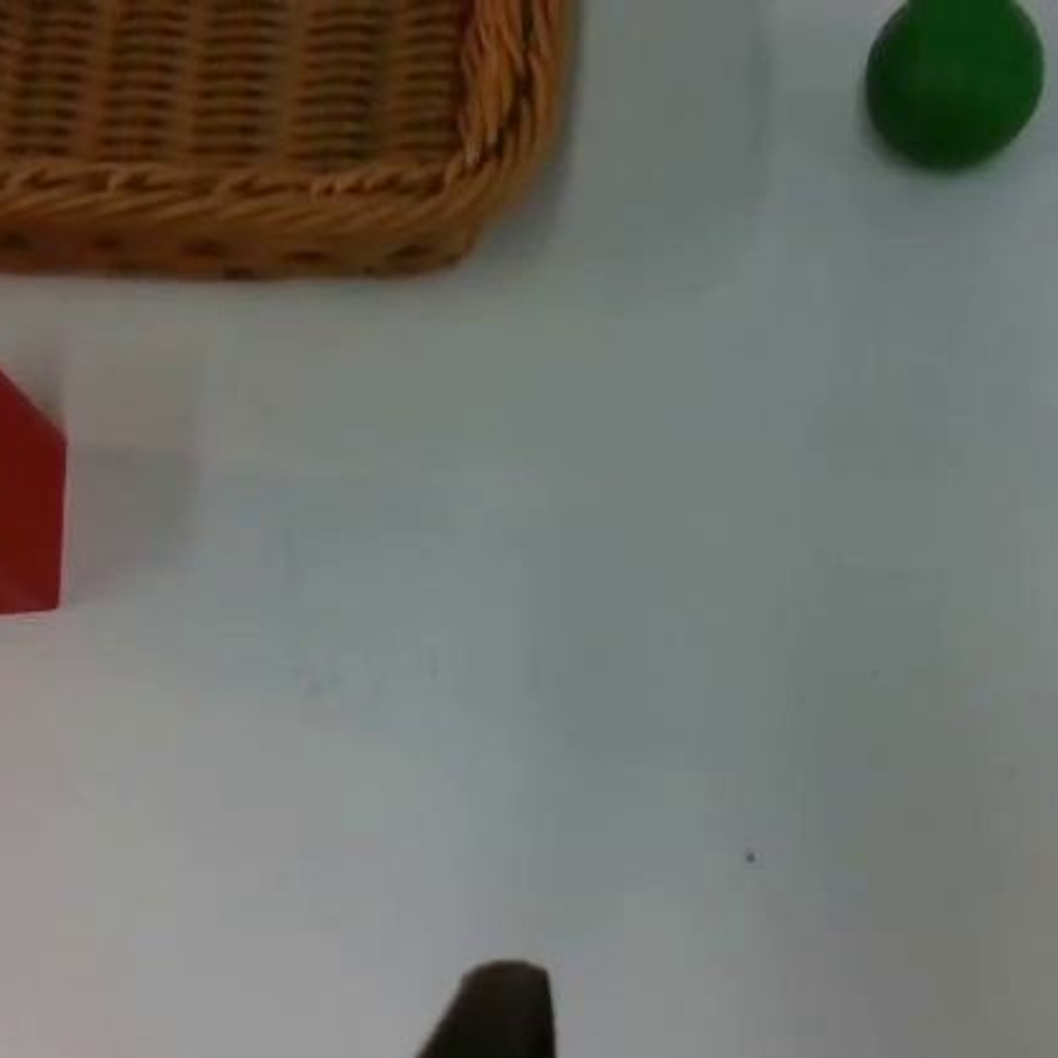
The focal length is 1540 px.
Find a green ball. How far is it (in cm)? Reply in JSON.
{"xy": [955, 77], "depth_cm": 37.7}
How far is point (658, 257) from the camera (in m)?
0.407
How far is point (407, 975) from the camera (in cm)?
35.5
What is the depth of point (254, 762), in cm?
37.1
